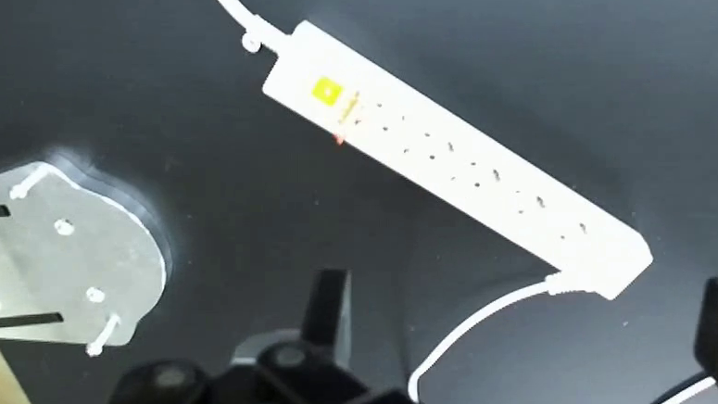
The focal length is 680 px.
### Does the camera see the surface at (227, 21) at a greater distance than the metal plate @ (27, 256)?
No

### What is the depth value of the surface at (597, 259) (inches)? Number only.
21.2

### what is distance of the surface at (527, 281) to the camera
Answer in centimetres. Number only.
58.9

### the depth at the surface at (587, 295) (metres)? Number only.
0.593

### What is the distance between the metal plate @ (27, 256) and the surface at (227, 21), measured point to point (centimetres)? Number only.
27.8

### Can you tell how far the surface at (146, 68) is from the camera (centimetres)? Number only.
53.2

